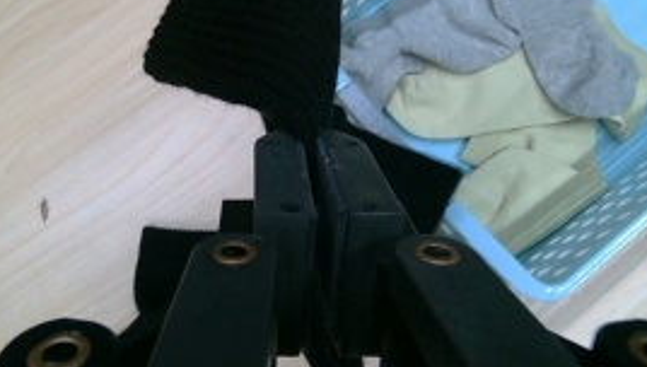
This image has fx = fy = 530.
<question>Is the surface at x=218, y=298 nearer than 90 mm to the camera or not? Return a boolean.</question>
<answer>true</answer>
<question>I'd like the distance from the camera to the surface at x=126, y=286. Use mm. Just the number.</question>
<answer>326</answer>
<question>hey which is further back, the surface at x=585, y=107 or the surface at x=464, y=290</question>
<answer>surface at x=585, y=107</answer>
